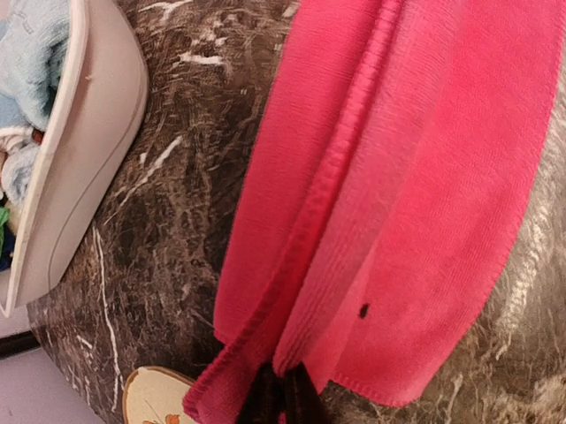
Prompt: Would the tool's pointing direction hit within 4 cm of the pink cloth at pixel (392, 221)? Reply YES or NO.
Response: NO

Prompt: Distance from the end of the fingers to the towel at pixel (40, 77), please. Give it in cm. Just the number.
Response: 21.5

Prompt: Would the pink cloth remain out ahead of the end effector after it moves 3 cm forward? Reply YES or NO.
Response: YES

